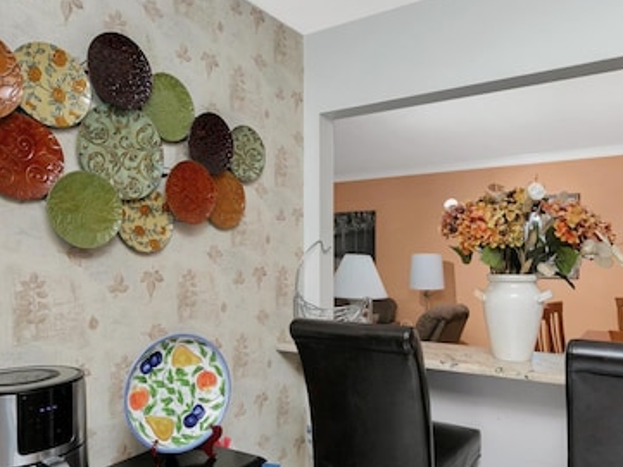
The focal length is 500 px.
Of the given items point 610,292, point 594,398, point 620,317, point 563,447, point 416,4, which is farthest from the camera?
point 610,292

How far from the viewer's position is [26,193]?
1307 millimetres

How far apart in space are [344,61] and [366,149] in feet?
8.34

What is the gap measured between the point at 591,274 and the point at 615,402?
4.11m

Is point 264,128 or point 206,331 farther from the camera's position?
point 264,128

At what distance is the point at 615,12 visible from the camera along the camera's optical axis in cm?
164

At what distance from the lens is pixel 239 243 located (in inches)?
76.8

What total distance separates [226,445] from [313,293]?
32.6 inches

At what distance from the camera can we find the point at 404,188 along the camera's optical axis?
5.88 metres

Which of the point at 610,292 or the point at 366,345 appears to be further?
the point at 610,292

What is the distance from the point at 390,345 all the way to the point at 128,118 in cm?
103

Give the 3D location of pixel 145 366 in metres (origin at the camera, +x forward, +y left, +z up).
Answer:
(1.46, 0.48, -0.39)

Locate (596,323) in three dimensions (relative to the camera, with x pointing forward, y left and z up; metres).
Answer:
(4.67, -2.76, -0.87)

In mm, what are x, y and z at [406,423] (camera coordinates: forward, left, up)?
(1318, -259, -518)

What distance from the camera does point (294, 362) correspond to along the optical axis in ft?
7.21

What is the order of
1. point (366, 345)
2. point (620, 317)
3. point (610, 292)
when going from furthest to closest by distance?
point (610, 292) > point (620, 317) > point (366, 345)

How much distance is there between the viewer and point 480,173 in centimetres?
528

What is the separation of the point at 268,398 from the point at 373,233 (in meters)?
4.22

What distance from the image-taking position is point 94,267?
1.46 m

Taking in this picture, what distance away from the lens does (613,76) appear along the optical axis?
2908mm

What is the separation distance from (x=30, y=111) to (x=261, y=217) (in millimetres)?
943

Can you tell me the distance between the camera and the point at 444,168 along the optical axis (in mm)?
5552

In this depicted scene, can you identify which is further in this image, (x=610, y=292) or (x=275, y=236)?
(x=610, y=292)
